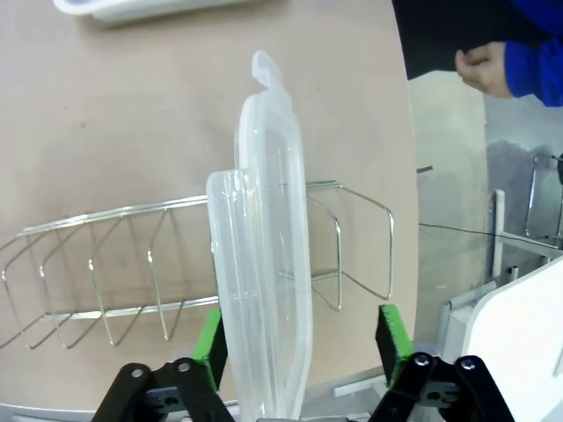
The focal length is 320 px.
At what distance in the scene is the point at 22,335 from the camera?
243mm

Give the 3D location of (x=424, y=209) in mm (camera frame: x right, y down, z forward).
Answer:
(638, -36, 1322)

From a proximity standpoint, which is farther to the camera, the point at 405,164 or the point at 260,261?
the point at 405,164

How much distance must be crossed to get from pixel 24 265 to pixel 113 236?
4.22 inches

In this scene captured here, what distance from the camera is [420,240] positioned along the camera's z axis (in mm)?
1345

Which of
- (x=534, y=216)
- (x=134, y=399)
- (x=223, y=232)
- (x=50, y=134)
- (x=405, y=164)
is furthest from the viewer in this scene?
(x=534, y=216)

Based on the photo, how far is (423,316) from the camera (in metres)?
1.435

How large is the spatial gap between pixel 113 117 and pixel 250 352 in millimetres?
224

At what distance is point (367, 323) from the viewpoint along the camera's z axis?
12.53 inches

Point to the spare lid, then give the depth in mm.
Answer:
(264, 263), 115 mm

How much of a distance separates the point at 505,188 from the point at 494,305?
4.668 feet

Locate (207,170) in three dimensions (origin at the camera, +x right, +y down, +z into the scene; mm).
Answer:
(-62, -40, 259)

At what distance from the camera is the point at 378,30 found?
0.876ft

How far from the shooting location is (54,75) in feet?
0.702

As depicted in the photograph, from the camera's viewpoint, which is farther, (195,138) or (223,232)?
(195,138)

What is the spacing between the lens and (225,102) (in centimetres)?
25.3

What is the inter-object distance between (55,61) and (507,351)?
0.703 meters

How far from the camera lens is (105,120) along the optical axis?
0.766 feet
